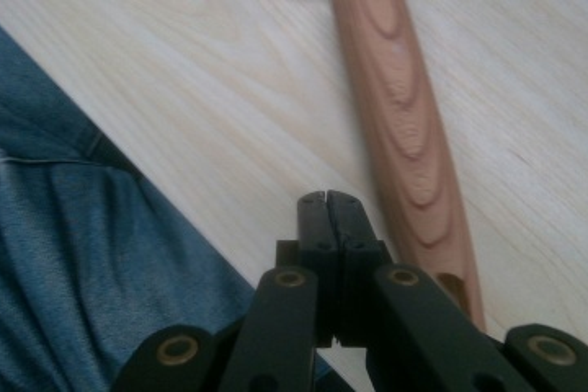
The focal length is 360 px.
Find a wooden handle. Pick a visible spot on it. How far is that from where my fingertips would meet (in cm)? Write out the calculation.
Where the fingertips would meet: pixel (321, 216), depth ≈ 11.2 cm
Wooden handle: pixel (405, 123), depth ≈ 11.7 cm
Forward = object depth − fingertip depth = 11.7 − 11.2 = 0.5 cm
Right of the fingertips ≈ 2.8 cm
Down from the fingertips ≈ -3.0 cm
Distance = √(forward² + right² + down²) = √(0.5² + 2.8² + (-3.0)²) = 4.1 cm
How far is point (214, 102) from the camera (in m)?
0.136
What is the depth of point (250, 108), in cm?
13.4
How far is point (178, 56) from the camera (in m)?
0.138
